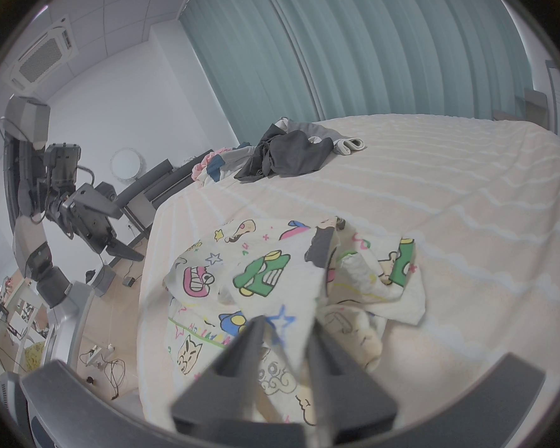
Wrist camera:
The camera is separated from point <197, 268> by 18.1 cm.
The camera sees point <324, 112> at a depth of 129.1 cm.
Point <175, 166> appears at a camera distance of 214.3 cm.
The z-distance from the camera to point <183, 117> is 192.2 cm.
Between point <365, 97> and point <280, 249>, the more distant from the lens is point <365, 97>.
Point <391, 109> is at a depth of 91.0 cm.
